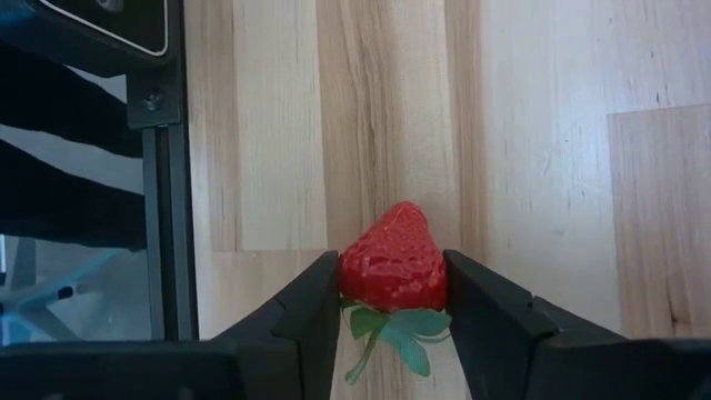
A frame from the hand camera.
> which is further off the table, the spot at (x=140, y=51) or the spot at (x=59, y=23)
The spot at (x=59, y=23)
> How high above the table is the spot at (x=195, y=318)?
0 mm
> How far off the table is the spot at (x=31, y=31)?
47 mm
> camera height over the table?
118 mm
